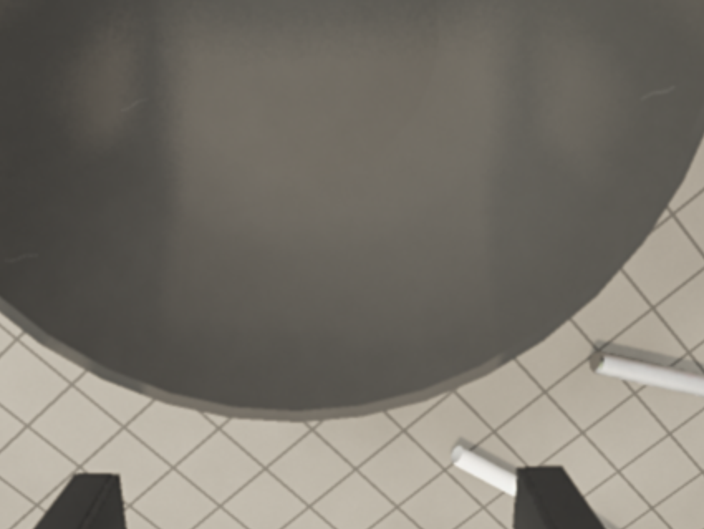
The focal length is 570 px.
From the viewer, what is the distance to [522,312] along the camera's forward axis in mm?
133

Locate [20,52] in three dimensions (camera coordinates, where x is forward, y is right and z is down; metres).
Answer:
(0.127, -0.076, -0.049)

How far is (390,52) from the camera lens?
0.15m

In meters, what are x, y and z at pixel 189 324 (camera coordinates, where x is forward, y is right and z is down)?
(0.139, -0.040, 0.015)

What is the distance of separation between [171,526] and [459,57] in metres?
0.17

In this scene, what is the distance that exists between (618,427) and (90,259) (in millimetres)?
170

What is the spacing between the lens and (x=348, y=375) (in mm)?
137

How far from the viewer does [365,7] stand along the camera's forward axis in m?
0.14

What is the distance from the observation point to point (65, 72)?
134mm

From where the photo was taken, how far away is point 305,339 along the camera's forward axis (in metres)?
0.14

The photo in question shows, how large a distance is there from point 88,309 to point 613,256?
11.7 cm

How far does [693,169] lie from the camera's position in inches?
6.55

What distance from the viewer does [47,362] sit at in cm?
17.1

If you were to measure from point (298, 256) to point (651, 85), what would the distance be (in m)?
0.09
